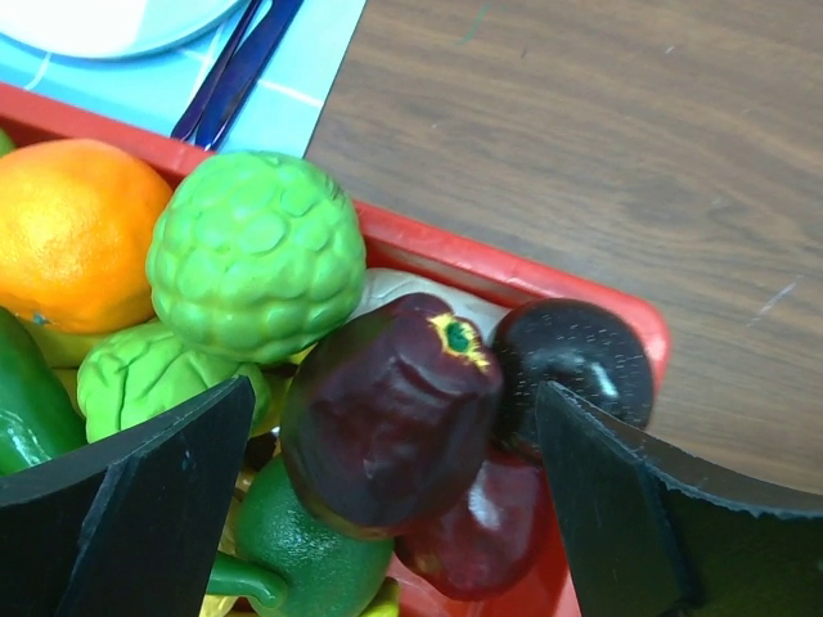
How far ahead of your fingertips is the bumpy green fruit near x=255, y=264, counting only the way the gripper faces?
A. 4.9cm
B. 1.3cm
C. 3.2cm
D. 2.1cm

C. 3.2cm

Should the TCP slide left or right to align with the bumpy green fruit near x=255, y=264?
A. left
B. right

A. left

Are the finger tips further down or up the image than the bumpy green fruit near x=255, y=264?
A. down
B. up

A. down

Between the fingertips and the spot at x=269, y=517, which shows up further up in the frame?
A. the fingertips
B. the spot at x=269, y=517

A. the fingertips

